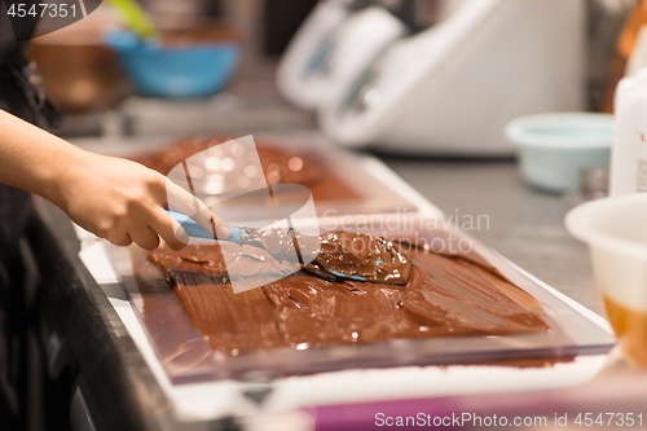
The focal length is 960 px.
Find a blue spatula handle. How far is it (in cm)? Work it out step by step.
Pixel: (205, 233)
Opposite edges: (167, 211), (243, 240)
Apparent span = sqrt((243 - 167)^2 + (240 - 211)^2) = 81 px
True span: about 6.9 cm
Depth = focal length * true span / apparent span = 960 * 6.9 / 81 = 81.8 cm
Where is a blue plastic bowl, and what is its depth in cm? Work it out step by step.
Pixel: (174, 65)
Opposite edges: (108, 45), (232, 73)
Apparent span = sqrt((232 - 108)^2 + (73 - 45)^2) = 127 px
True span: about 22.9 cm
Depth = focal length * true span / apparent span = 960 * 22.9 / 127 = 173.1 cm
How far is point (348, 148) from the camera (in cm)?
143.2
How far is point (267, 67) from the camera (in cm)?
232.1
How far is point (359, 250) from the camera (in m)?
0.824
